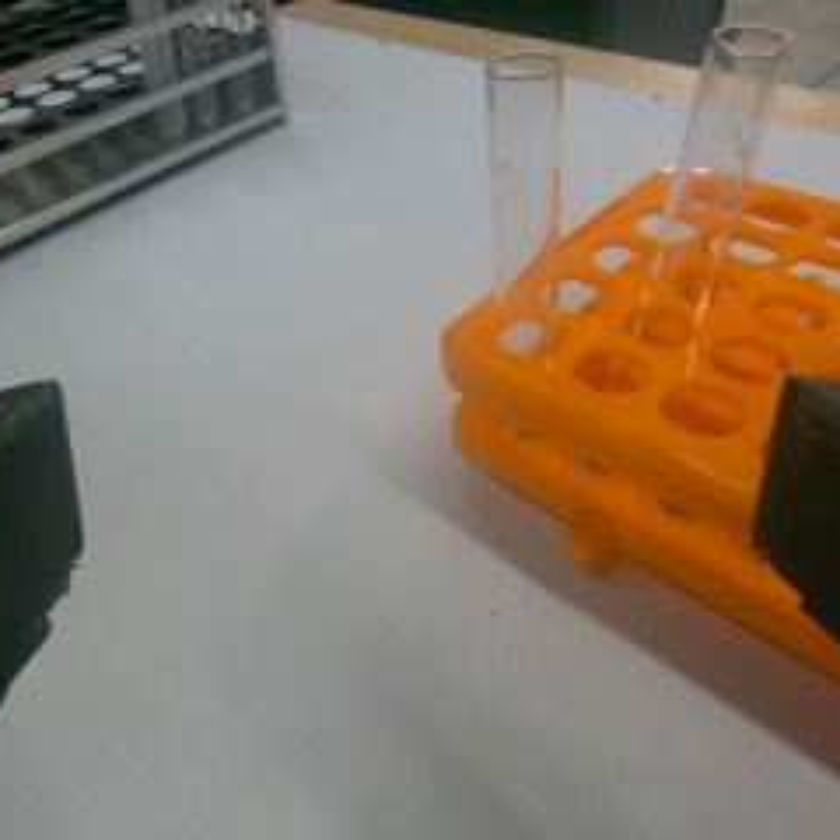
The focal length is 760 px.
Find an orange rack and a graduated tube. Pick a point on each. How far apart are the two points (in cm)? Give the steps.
Orange rack: at (614, 425), depth: about 16.6 cm
Graduated tube: at (747, 54), depth: about 14.1 cm
Offset across the image: about 7.2 cm
Depth offset = 16.6 - 14.1 = 2.5 cm
Distance = sqrt(offset across the image^2 + depth offset^2) = sqrt(7.2^2 + 2.5^2) = 7.6 cm
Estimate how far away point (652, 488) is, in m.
0.164
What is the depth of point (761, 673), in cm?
17.2
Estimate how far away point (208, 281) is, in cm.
31.4
